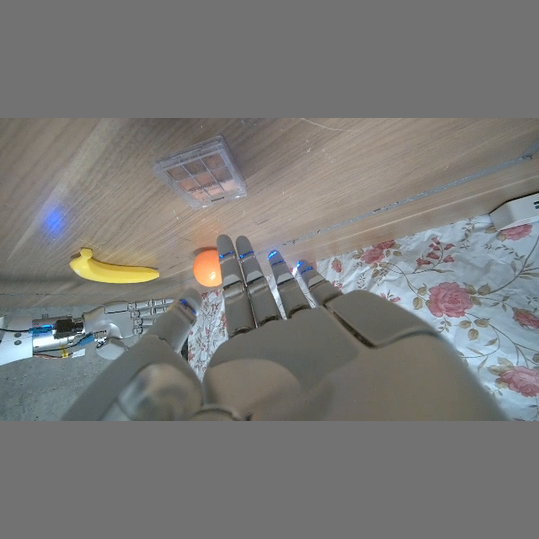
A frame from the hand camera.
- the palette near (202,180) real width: 7.1 centimeters.
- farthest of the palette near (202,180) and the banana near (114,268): The banana.
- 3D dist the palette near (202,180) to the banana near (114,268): 33.2 centimeters.
